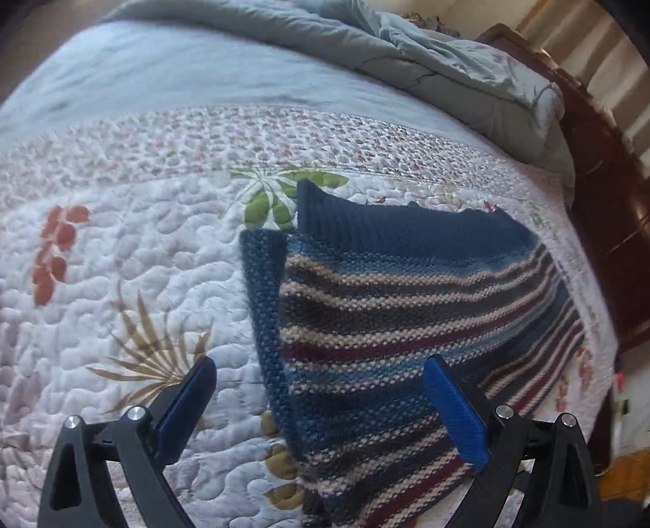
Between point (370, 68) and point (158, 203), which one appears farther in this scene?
point (370, 68)

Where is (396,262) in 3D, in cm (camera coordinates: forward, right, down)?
(20.1, 5.6, -0.2)

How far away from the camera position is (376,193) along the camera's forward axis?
298mm

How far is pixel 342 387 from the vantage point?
140mm

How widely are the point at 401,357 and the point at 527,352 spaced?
0.183 meters

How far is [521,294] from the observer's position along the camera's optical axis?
23.3 centimetres

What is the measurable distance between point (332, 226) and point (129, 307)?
16.2cm

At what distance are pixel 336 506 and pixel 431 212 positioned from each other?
0.958 ft

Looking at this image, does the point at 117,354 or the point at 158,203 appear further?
the point at 158,203

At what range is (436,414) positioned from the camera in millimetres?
145

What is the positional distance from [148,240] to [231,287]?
0.080m

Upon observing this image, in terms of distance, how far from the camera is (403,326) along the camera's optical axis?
0.171m

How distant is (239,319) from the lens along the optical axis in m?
0.171

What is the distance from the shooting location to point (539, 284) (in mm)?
265

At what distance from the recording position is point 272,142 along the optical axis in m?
0.293

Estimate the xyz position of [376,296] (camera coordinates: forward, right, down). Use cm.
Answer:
(17.9, 3.6, 2.2)

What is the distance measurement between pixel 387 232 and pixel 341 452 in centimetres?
17.4

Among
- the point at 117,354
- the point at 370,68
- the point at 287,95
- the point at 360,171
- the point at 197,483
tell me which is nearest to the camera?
the point at 197,483

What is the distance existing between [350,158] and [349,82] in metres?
0.334

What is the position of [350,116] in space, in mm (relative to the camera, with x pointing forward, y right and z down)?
(393, 44, -250)

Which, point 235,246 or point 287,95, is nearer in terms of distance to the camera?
point 235,246

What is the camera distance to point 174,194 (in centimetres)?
20.5

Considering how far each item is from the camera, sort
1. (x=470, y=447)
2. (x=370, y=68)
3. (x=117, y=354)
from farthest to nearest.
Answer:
(x=370, y=68) → (x=117, y=354) → (x=470, y=447)
